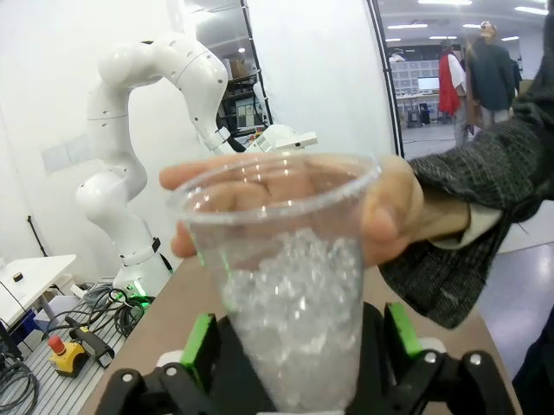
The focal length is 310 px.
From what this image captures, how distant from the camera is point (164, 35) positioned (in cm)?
56.3

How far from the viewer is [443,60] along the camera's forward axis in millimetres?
3241

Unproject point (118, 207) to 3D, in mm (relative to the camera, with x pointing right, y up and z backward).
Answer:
(-393, 26, -690)

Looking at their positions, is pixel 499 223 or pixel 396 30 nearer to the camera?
pixel 499 223

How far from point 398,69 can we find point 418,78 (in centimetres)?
41.0

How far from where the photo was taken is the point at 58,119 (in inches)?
68.99

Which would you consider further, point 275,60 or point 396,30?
point 396,30

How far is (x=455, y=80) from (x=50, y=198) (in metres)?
4.509

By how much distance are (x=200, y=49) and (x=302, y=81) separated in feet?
5.319

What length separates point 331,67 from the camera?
1984 mm

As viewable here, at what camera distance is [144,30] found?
58.12 inches

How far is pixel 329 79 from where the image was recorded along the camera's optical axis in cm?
202.0

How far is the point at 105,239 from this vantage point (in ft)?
6.980

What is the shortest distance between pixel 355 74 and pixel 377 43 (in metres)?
0.297

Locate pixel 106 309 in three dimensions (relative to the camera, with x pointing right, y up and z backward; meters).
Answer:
(-0.458, -0.248, -0.713)

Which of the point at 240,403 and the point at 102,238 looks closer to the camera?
the point at 240,403

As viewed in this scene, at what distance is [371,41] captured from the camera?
188.7cm
